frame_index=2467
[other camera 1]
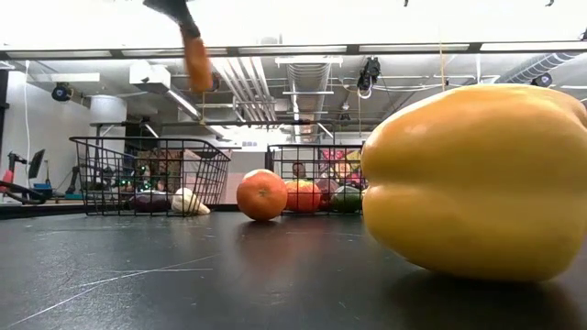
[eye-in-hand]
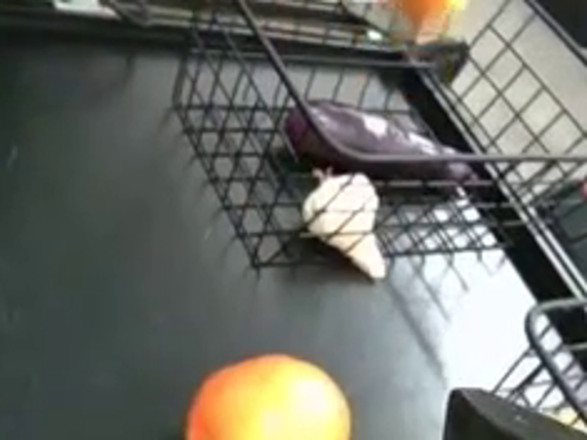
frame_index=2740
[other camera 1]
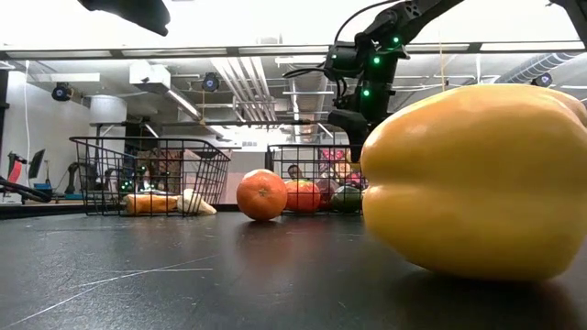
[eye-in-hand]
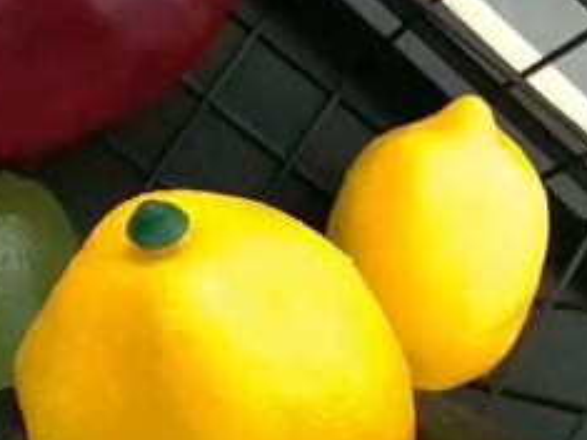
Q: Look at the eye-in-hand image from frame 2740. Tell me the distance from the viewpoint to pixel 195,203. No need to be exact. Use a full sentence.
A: The camera sees pixel 195,203 at a depth of 10 cm.
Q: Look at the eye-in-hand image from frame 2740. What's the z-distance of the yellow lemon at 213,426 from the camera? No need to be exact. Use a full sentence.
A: Looking through the camera, the yellow lemon at 213,426 is about 8 cm away.
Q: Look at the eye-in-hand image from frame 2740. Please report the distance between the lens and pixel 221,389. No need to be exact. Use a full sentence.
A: Looking through the camera, pixel 221,389 is about 8 cm away.
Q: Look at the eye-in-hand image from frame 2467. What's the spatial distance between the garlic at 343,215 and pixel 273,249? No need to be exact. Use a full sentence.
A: The distance from the garlic at 343,215 to pixel 273,249 is 5 cm.
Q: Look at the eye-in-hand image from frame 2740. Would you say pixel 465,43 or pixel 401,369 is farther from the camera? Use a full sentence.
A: Comparing pixel 401,369 and pixel 465,43, the more distant object is pixel 465,43.
